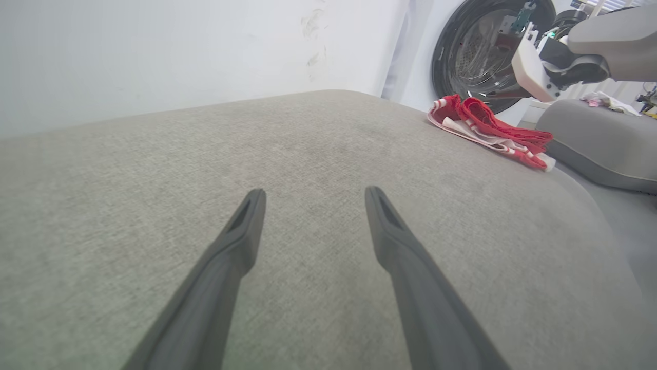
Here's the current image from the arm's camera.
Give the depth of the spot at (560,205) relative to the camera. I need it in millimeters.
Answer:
252
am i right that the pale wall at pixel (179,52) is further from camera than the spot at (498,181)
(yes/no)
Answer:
yes
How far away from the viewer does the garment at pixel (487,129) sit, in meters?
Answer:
0.349
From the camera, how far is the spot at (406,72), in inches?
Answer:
43.1
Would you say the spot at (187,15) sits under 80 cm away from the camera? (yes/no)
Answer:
yes
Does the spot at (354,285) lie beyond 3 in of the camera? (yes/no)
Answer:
yes
